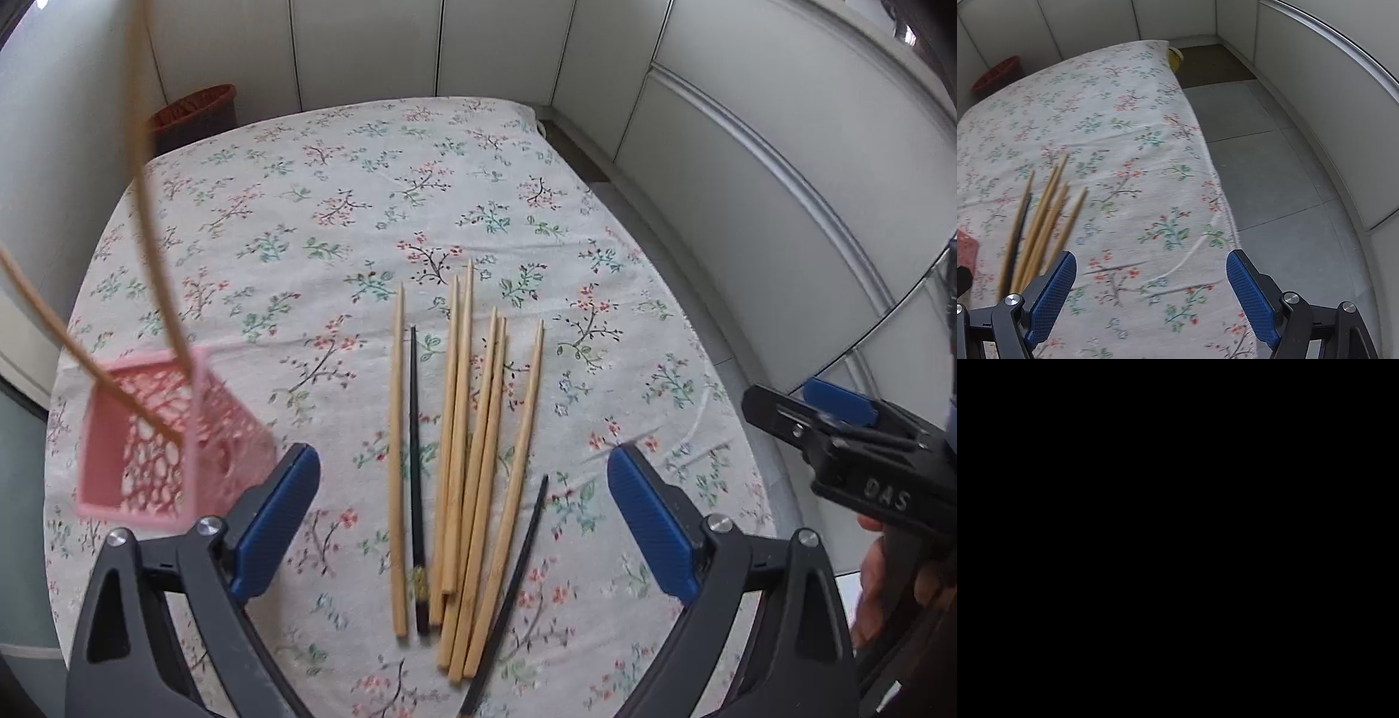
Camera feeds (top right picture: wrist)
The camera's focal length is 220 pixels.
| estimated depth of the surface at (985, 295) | 7.0 inches |
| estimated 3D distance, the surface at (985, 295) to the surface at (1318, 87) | 32.4 inches |
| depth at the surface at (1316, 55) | 17.8 inches |
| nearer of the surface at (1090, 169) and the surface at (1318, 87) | the surface at (1090, 169) |
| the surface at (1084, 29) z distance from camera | 31.6 inches |
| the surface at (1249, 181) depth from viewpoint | 24.1 inches |
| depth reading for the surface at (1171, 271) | 7.7 inches |
